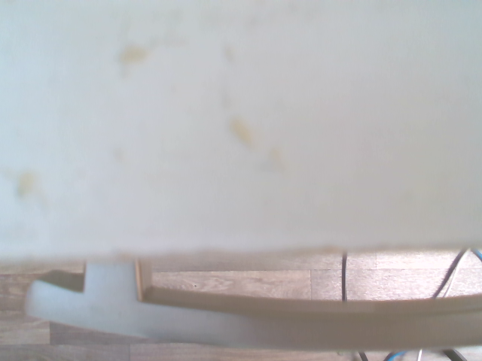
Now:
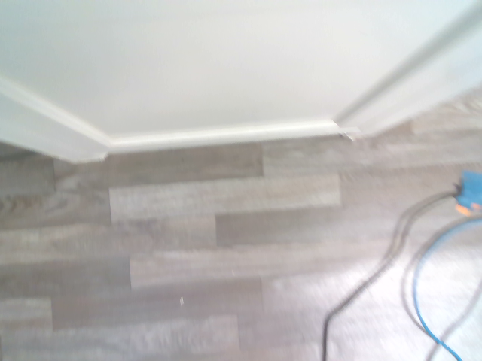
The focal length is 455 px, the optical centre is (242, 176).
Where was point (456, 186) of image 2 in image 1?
out of view
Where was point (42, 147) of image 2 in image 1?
out of view
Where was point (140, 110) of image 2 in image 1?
out of view
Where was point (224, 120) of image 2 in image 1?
out of view
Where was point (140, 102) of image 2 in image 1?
out of view
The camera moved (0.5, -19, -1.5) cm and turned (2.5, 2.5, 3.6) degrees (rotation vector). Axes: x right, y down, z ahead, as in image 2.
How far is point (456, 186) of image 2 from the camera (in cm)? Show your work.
Same point in image 1: out of view, so can't triangulate
Depth by eye ≈ 91.1 cm
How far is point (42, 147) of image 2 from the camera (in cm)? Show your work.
Same point in image 1: out of view, so can't triangulate
Depth by eye ≈ 68.4 cm
